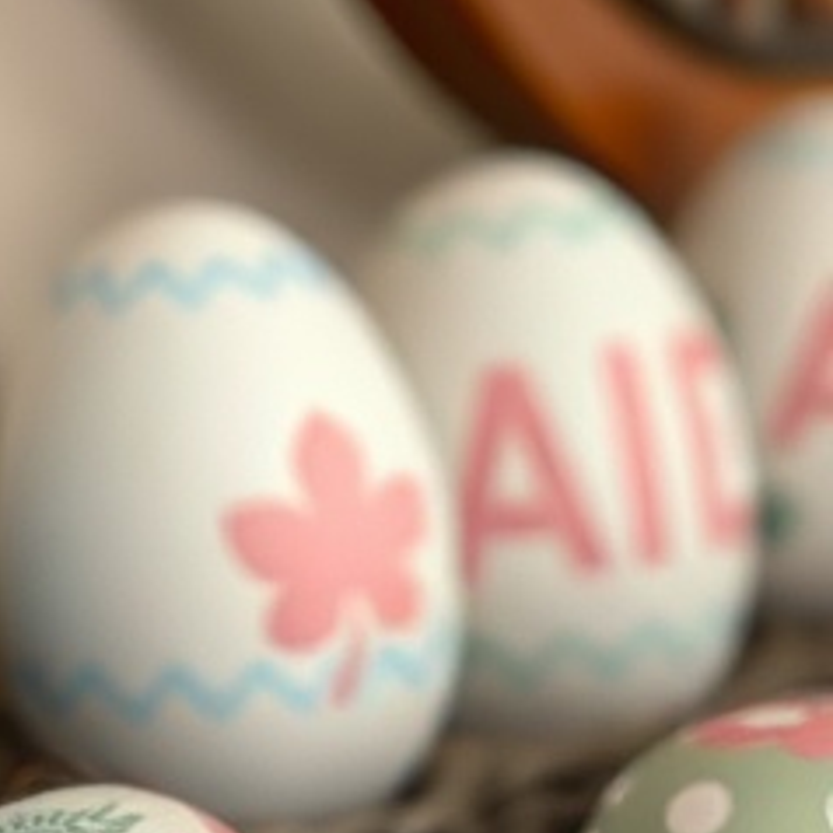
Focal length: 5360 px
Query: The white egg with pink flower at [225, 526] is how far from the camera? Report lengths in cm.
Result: about 63.0 cm
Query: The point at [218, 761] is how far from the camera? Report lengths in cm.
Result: about 63.8 cm
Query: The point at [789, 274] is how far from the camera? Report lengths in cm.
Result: about 75.7 cm
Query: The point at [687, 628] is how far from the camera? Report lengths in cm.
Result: about 69.8 cm
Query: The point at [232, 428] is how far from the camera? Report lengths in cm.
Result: about 63.1 cm
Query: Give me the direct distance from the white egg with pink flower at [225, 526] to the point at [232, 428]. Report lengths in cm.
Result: about 1.1 cm
